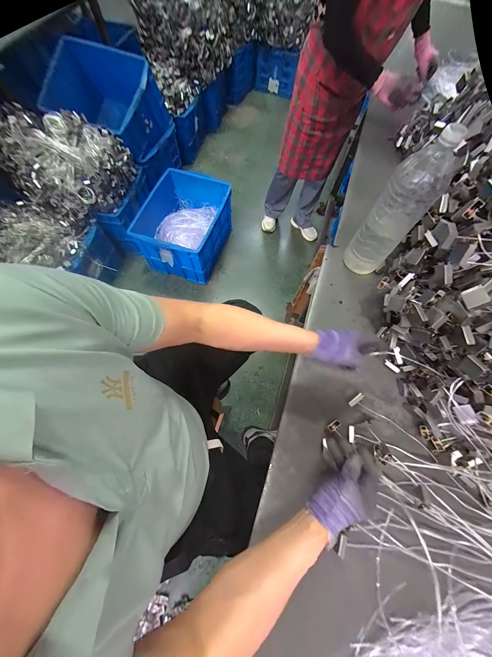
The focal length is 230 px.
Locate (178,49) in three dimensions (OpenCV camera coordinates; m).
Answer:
(-0.448, -1.840, 1.498)

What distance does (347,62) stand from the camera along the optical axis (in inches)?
31.64

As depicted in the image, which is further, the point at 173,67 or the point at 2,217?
the point at 173,67

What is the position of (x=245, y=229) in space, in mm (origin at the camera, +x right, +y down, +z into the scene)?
(-4, -707, 1624)

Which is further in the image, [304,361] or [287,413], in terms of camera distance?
[304,361]

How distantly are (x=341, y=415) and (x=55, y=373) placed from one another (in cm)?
50.3

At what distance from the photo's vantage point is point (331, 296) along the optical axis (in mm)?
615

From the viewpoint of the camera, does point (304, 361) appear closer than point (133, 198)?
Yes

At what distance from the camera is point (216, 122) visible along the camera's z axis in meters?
1.763

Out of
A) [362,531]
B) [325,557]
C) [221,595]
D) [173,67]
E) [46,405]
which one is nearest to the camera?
[46,405]

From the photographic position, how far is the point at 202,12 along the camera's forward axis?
1.380m

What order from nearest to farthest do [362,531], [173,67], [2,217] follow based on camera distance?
[362,531] → [2,217] → [173,67]

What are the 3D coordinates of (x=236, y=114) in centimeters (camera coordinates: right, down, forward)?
(-8.8, -199.8, 211.2)

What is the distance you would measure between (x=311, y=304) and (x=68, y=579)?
0.584 metres

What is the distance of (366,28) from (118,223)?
126.4 cm

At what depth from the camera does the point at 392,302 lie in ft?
1.382

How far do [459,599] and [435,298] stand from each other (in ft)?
1.706

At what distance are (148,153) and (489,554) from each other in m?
2.141

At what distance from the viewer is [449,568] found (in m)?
0.403

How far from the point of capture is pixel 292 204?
4.774 feet

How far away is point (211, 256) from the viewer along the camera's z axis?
128.6 cm

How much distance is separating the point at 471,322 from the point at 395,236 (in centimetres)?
24.2

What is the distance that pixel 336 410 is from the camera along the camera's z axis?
0.501 metres
